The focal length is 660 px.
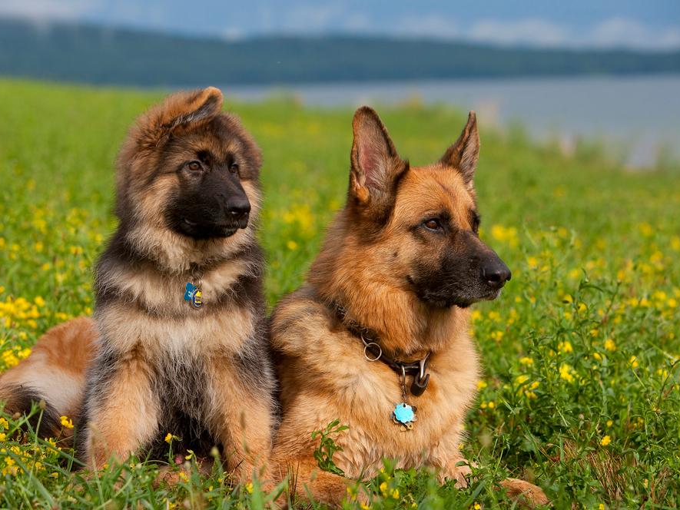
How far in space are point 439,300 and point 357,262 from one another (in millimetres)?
479

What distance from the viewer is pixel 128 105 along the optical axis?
23826 millimetres

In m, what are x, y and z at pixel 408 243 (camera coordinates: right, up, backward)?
(0.36, 0.06, -3.53)

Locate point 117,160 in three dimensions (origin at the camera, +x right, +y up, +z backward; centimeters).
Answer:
(-122, 52, -360)

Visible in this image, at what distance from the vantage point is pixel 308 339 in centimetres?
361

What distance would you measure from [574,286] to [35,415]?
421 centimetres

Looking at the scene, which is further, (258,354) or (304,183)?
(304,183)

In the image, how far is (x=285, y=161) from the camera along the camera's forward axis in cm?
1519

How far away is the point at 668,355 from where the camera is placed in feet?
13.5

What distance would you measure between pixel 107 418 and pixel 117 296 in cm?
60

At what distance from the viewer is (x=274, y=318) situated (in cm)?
387

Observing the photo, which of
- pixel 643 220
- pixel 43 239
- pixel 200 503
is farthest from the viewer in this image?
pixel 643 220

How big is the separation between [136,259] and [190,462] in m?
1.08

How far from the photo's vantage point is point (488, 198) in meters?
10.7

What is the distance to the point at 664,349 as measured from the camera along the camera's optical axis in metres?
4.78

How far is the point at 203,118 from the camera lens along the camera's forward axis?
11.2 feet

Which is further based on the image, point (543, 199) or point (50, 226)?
point (543, 199)

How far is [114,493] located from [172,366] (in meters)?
0.71

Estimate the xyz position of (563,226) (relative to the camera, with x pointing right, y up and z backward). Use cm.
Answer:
(320, 41, -957)

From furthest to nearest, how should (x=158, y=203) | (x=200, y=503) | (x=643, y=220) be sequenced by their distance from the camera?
(x=643, y=220)
(x=158, y=203)
(x=200, y=503)

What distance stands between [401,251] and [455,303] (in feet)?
1.28

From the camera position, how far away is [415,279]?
3525mm

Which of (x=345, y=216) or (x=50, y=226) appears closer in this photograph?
(x=345, y=216)
